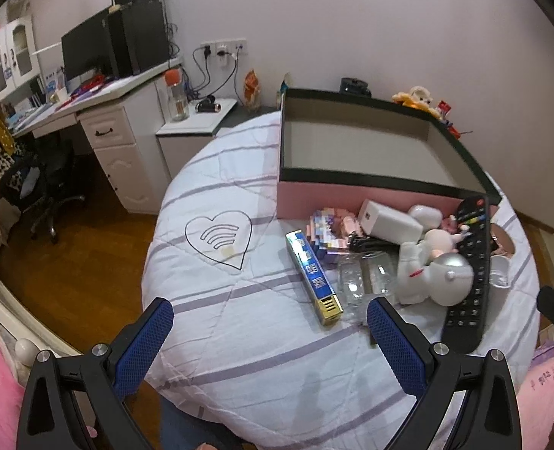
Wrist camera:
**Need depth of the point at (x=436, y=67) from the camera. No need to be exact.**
Around 0.77m.

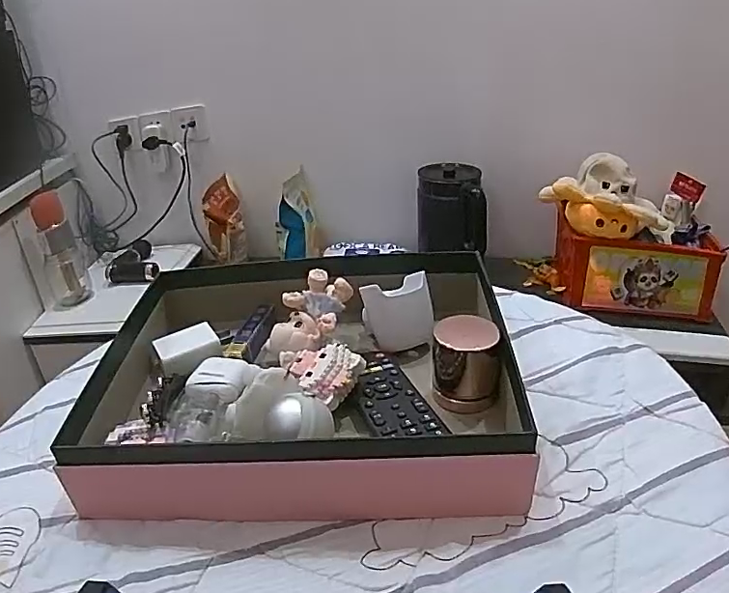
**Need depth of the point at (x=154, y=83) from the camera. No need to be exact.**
Around 1.25m.

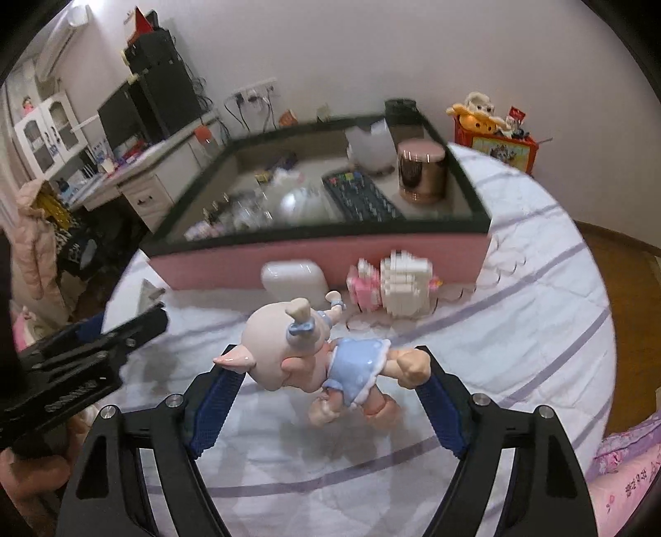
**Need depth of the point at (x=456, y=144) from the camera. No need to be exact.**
Around 0.85m.

